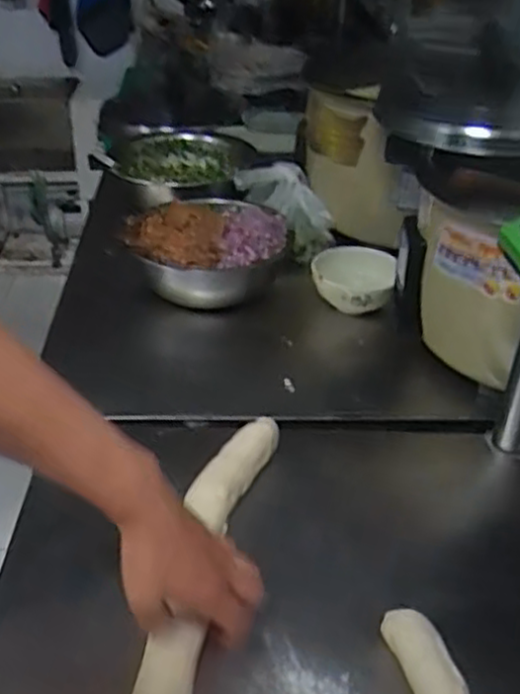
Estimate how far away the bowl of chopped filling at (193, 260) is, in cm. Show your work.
Edges: (121, 239), (286, 239)
True span ≈ 24.1 cm
Apparent span = 286 − 121 = 165 px
Focal length ≈ 740 px
Distance = focal length × true span / apparent span = 740 × 24.1 / 165 = 108.1 cm
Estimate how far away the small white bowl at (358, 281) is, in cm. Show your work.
Edges: (311, 275), (396, 275)
True span ≈ 12.0 cm
Apparent span = 396 − 311 = 85 px
Distance = focal length × true span / apparent span = 740 × 12.0 / 85 = 104.5 cm
